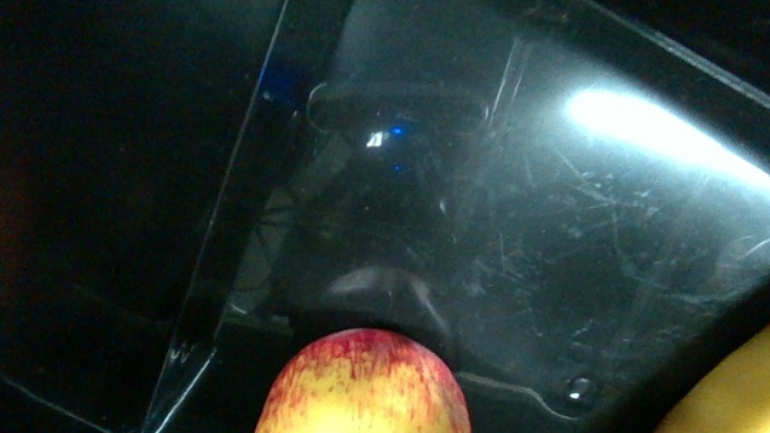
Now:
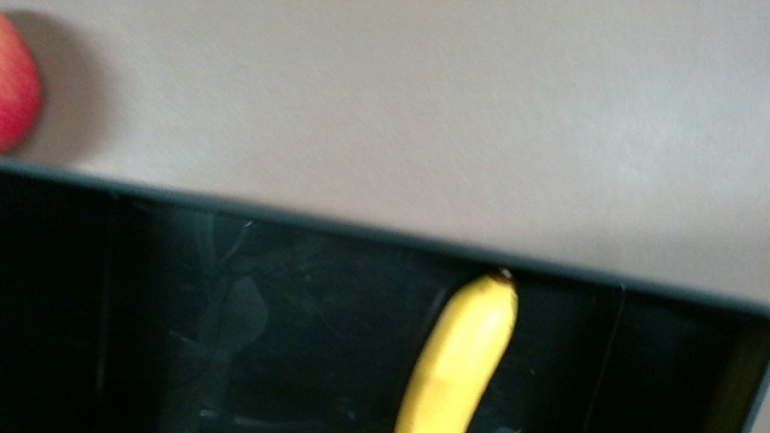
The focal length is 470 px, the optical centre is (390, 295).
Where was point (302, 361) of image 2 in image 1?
[550, 293]
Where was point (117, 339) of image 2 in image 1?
[255, 172]
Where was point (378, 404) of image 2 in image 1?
[633, 390]
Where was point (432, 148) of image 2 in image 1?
out of view
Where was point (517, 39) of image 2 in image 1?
out of view
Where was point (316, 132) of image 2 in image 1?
out of view
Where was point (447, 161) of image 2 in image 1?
out of view
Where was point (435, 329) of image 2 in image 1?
out of view
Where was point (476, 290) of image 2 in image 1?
out of view
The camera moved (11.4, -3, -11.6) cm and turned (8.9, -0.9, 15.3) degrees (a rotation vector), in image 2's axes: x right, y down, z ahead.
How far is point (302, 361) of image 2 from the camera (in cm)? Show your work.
Match in image 1: (550, 293)
Lens distortion: small
Corrected for the turn = (550, 293) rotated by (-8.9, 0.9, -15.3) degrees = (562, 322)
Parallax in x = 562 - 302 = 260 px
Pixels from centre = 562 - 390 = 172 px
Depth = (focal length · move right - pixels from centre · move ahead) / parallax = (470 · 11.4 - 172 · (-11.6)) / 260 = (5358 - (-1995.2)) / 260 = 7353.2 / 260 = 28.3 cm
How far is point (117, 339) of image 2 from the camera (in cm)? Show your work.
Match in image 1: (255, 172)
Lens distortion: small
Corrected for the turn = (255, 172) rotated by (-8.9, 0.9, -15.3) degrees = (248, 285)
Parallax in x = 248 - 117 = 131 px
Pixels from centre = 248 - 390 = -142 px
Depth = (focal length · move right - pixels from centre · move ahead) / parallax = (470 · 11.4 - (-142) · (-11.6)) / 131 = (5358 - 1647.2) / 131 = 3710.8 / 131 = 28.3 cm
